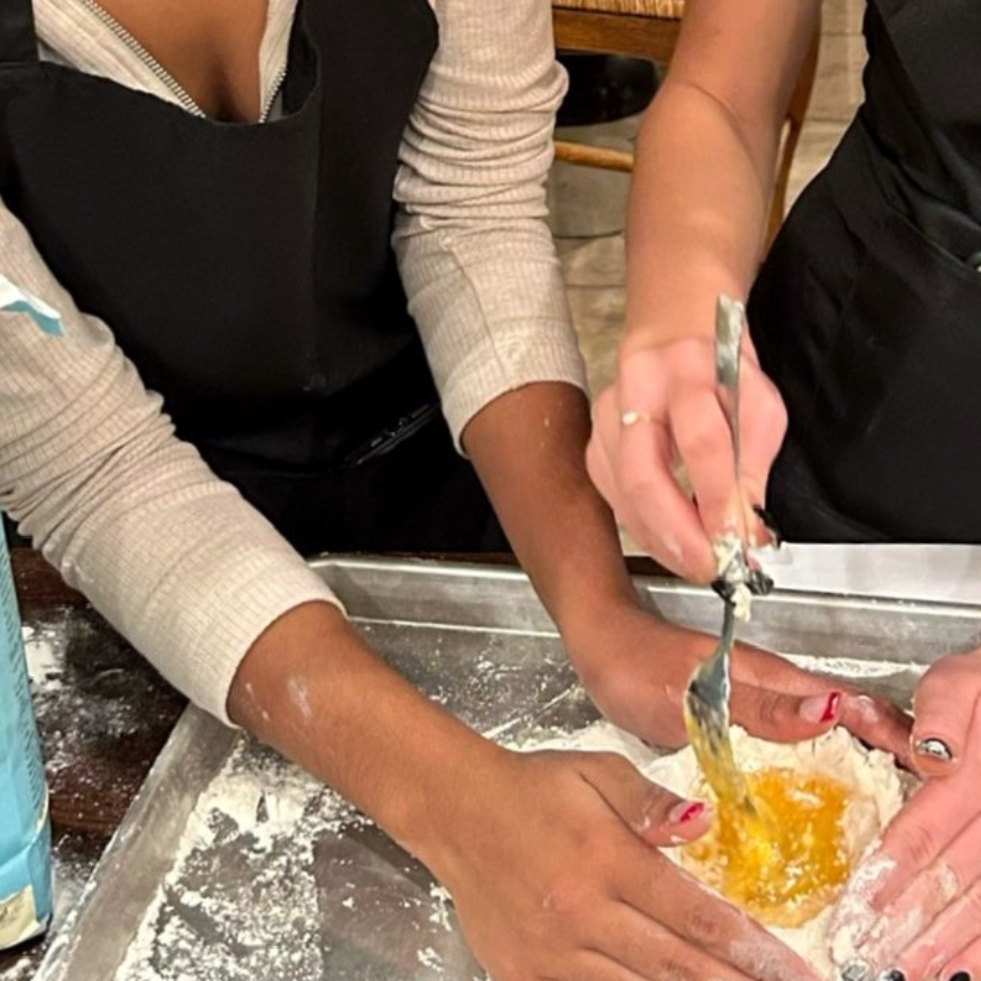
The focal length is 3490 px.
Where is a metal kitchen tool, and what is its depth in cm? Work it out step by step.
Location: (726, 589)
Edges: (722, 813), (731, 297)
Size in the image = √((731 - 722)² + (813 - 297)²) = 516 px
Actual size ≈ 17.6 cm
Depth = focal length · actual size / size in the image = 3490 · 17.6 / 516 = 119.0 cm
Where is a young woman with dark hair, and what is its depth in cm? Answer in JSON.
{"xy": [195, 46], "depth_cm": 135.4}
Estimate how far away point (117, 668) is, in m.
1.284
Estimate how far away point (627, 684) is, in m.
1.239
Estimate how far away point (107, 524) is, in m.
1.273
